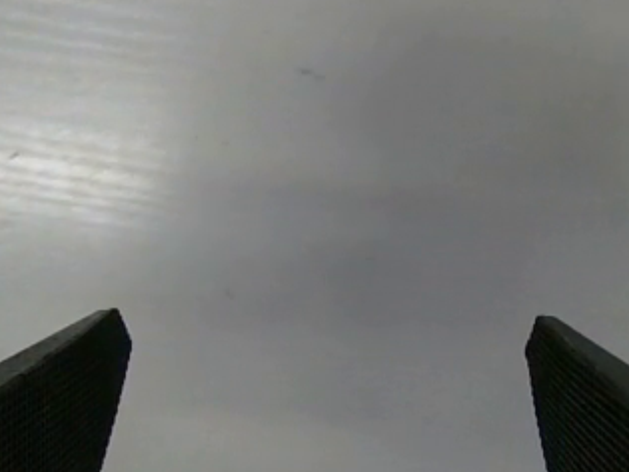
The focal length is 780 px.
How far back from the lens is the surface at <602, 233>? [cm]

~25.8 cm.

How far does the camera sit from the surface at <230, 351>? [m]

~0.267 m.

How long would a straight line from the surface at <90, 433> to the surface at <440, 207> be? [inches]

~5.9 in.

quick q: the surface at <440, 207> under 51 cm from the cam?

Yes.

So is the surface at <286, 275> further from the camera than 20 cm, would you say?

Yes.

